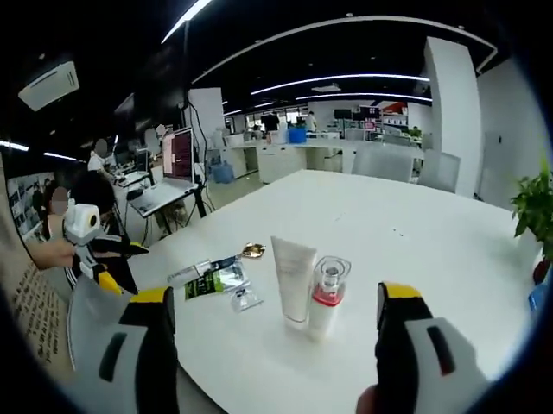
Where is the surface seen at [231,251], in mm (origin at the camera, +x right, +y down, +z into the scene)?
(-125, 129, 502)

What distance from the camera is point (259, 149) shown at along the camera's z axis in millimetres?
3148

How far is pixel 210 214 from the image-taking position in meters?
0.746

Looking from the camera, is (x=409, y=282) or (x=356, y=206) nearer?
(x=409, y=282)

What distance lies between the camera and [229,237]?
569mm

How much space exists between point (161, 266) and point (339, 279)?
0.497 metres

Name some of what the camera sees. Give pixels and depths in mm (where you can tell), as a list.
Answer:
- white table (415, 251): 381 mm
- small clear sachet (244, 299)
- slim clear tube (193, 272)
- green sachet (212, 279): 392 mm
- gold packet (254, 251): 492 mm
- white tube (293, 279): 218 mm

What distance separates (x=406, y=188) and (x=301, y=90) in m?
5.516

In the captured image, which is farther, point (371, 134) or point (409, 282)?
point (371, 134)

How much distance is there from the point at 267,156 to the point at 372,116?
3253 mm

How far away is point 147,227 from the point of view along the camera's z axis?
155.1cm

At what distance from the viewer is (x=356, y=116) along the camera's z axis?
4.338 metres

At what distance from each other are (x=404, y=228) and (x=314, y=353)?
1.573 ft

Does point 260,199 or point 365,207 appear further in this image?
point 260,199

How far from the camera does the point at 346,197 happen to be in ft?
2.490

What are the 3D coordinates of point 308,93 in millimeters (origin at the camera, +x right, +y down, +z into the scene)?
(1082, -3682, 5017)

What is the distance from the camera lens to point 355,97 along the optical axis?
4637mm

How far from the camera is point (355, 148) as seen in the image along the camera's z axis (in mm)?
2083
